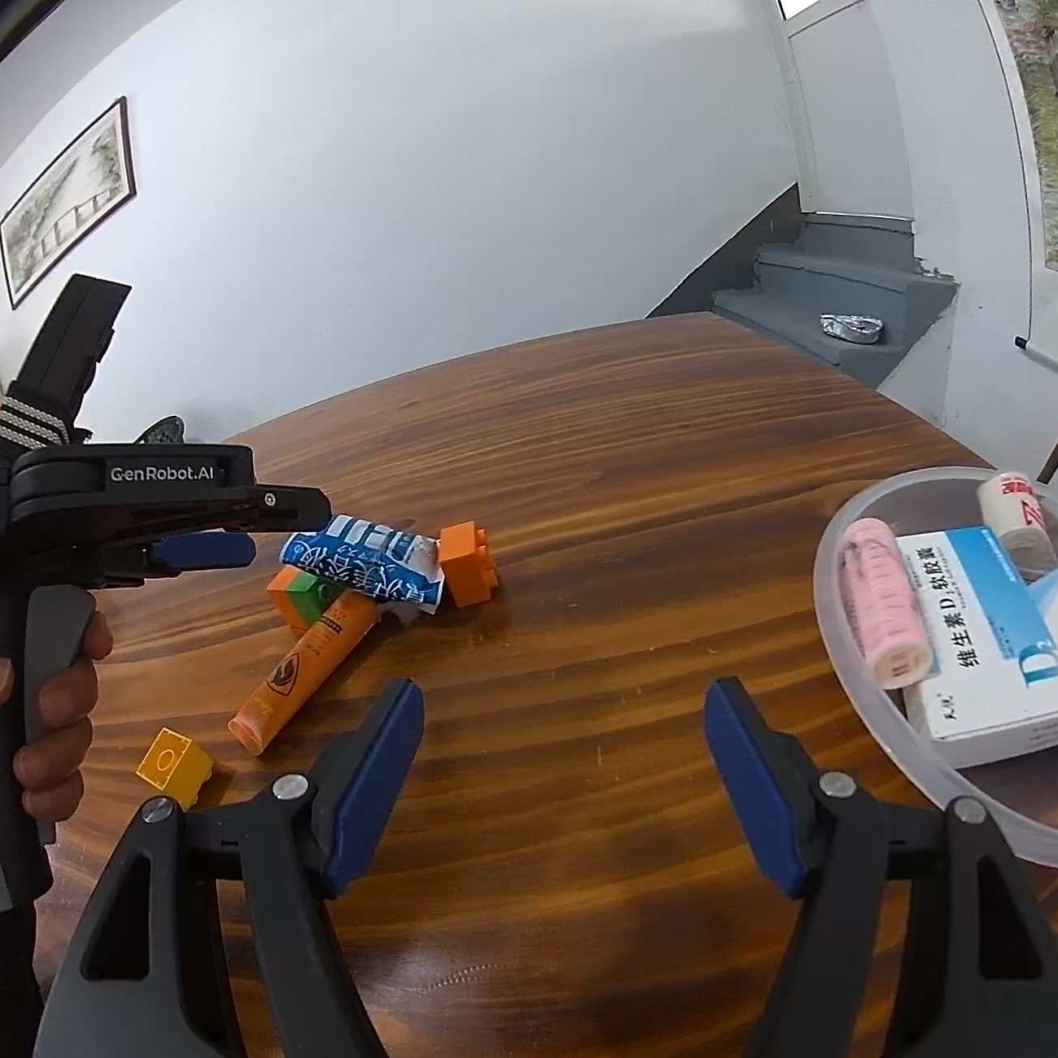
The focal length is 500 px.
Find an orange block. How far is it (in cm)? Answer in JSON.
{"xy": [469, 564], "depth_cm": 24.5}
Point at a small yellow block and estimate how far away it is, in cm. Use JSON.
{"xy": [172, 762], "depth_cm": 17.0}
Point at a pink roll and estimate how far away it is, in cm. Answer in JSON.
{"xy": [886, 615], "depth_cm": 14.0}
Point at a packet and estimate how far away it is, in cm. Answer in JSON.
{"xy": [365, 566], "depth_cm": 23.5}
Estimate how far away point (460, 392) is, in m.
0.58
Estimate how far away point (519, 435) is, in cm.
43.0
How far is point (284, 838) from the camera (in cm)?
6.0
